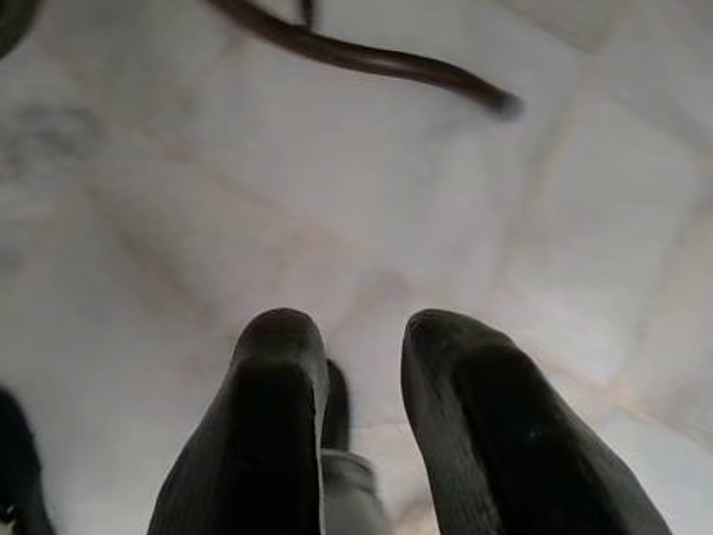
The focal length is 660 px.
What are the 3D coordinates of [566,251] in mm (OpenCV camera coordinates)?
(208, -16, 681)

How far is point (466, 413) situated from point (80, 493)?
649 mm

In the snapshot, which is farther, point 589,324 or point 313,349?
point 589,324

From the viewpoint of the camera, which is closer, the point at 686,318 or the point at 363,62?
the point at 363,62

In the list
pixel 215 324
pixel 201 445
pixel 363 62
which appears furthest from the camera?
pixel 215 324

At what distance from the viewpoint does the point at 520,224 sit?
0.680 metres

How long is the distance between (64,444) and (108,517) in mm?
84

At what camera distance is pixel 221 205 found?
0.662m

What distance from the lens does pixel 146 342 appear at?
2.102 ft

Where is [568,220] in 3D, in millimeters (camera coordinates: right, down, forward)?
(210, -47, 684)

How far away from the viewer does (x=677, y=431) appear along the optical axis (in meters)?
0.670

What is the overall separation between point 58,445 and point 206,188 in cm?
29.6

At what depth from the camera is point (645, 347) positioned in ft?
2.219

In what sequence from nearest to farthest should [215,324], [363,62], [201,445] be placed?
1. [201,445]
2. [363,62]
3. [215,324]

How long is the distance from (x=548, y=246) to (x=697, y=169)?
0.564 ft

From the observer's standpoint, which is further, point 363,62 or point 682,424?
point 682,424

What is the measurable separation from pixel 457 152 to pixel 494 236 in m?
0.093

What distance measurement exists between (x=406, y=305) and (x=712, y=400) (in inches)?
12.27

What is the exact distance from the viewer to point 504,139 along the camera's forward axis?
27.17 inches

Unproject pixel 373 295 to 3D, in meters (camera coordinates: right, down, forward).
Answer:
(0.016, 0.028, 0.662)

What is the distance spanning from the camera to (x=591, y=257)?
2.237 feet

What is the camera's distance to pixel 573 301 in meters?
0.676

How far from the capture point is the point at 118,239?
2.135 ft
